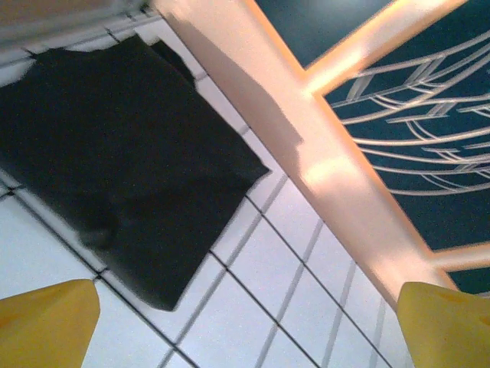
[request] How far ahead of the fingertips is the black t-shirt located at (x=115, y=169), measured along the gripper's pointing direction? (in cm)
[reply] About 17.6cm, forward only.
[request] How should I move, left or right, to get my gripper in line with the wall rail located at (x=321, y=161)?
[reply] Right, no doubt.
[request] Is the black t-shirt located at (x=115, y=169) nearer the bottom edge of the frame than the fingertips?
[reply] No.
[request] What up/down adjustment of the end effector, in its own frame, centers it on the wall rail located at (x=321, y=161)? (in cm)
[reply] It's 10.4cm down.
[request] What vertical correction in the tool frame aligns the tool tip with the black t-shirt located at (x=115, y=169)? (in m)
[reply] You'd move 0.034m down.
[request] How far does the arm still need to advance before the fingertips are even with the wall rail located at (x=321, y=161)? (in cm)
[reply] About 37.2cm, forward only.
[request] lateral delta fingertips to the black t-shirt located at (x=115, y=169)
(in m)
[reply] About 0.115m to the left.
